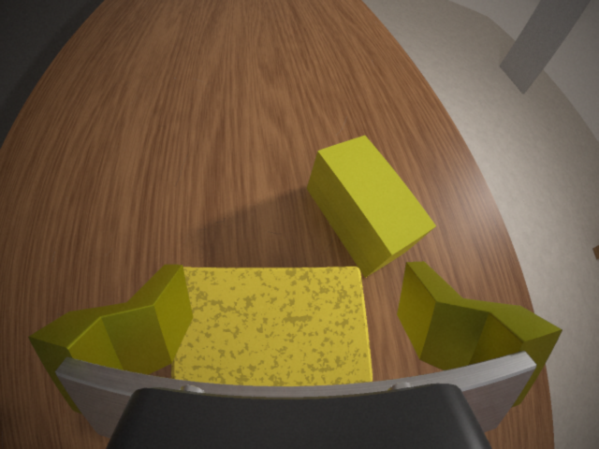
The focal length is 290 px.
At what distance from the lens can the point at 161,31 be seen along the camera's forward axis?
305 millimetres

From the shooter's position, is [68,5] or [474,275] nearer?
[474,275]

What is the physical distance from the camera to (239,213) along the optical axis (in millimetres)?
199

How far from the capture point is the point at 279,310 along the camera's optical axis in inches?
5.31

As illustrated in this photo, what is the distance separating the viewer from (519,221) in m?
1.323

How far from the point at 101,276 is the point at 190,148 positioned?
12.0 centimetres

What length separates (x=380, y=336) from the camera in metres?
0.174

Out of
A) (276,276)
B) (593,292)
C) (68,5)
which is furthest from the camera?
(593,292)

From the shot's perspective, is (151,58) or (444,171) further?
(151,58)

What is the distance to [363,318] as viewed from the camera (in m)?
0.138

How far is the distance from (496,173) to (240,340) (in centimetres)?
183.7

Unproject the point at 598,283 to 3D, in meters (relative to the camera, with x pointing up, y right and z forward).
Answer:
(-0.416, 2.093, 1.240)

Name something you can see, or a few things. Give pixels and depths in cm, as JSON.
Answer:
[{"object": "block", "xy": [367, 203], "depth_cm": 16.6}, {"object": "sponge", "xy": [275, 327], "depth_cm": 13.1}]

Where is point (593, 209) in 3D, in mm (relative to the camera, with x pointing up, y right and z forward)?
(133, 2529, 1592)

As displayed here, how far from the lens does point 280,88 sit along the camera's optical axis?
0.268 m

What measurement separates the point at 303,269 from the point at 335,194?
58mm

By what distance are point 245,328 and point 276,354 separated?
0.062 feet

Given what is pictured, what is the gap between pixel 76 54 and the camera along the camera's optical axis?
27.1 cm
